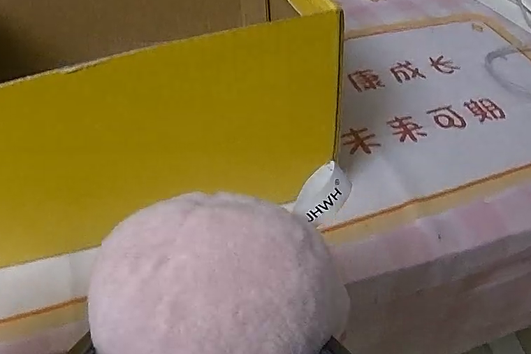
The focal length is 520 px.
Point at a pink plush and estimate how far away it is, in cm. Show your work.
Location: (214, 298)
Opposite edges: (94, 344), (322, 344)
Size in the image = 322 - 94 = 228 px
True size ≈ 5.2 cm
Depth = focal length * true size / size in the image = 520 * 5.2 / 228 = 11.9 cm
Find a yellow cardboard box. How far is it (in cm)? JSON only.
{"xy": [55, 96], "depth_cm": 23.4}
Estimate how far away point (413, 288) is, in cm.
28.3
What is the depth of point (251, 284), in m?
0.115
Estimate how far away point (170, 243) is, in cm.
12.3
